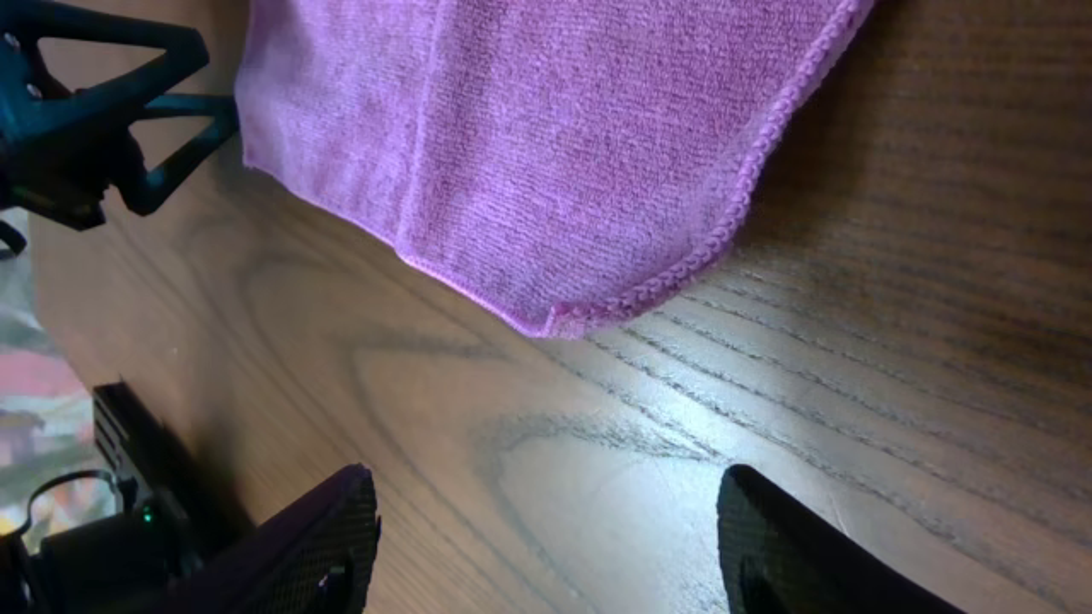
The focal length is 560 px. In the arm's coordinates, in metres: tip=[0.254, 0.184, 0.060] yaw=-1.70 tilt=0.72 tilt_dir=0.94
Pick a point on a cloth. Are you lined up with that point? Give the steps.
Cloth: pixel (536, 137)
Where the gripper would land, going straight down: (702, 409)
Gap right in the image ≈ -0.057 m
Gap up in the image ≈ 0.079 m
Image right, in the arm's axes = (cos(yaw), sin(yaw)) = (cos(-1.70), sin(-1.70)) = (-0.129, -0.992)
Image up, in the arm's axes = (-sin(yaw), cos(yaw)) = (0.992, -0.129)
Move = gap right · image right + gap up · image up = -0.057 · (-0.129, -0.992) + 0.079 · (0.992, -0.129) = (0.086, 0.046) m
Target = tip + move = (0.254, 0.184) + (0.086, 0.046) = (0.340, 0.230) m
Length of the move = √(0.086² + 0.046²) = 0.098 m
Lined up (within 0.02 m)? 0.098 ≥ 0.02, so no
